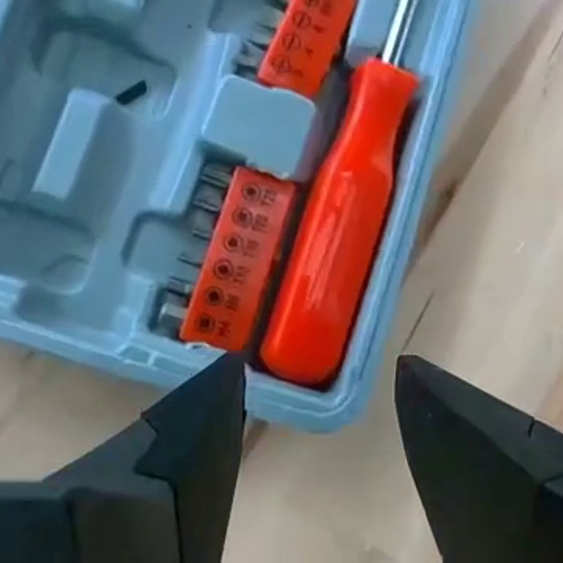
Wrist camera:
gripper lateral delta to the orange-handled screwdriver located at [333, 235]: Right: 0.6 centimeters.
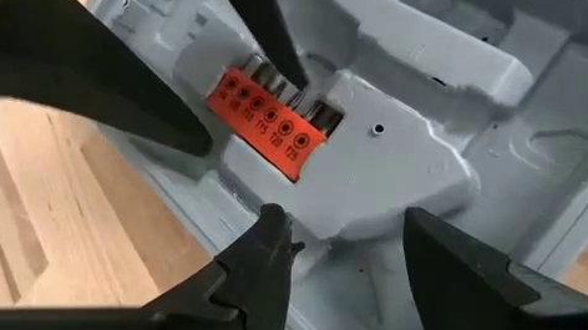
gripper lateral delta to the small orange bit holder located at [273, 118]: Left: 2.5 centimeters.
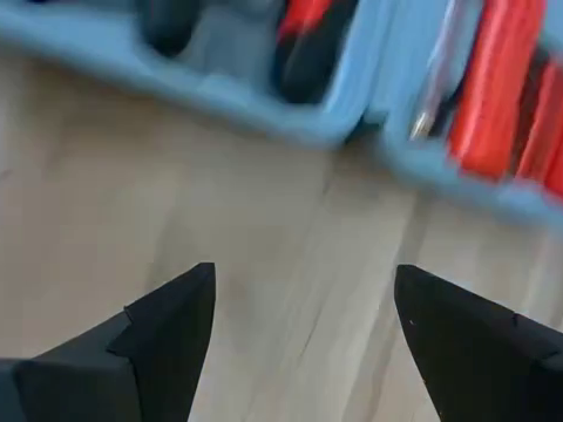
gripper lateral delta to the case located at [361, 81]: Right: 1.6 centimeters.
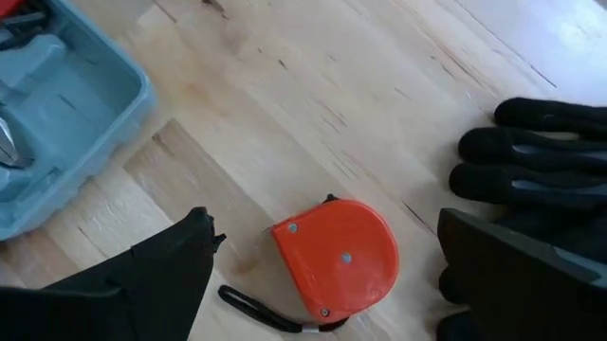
gripper lateral delta to the orange tape measure located at [338, 258]: Right: 0.8 centimeters.
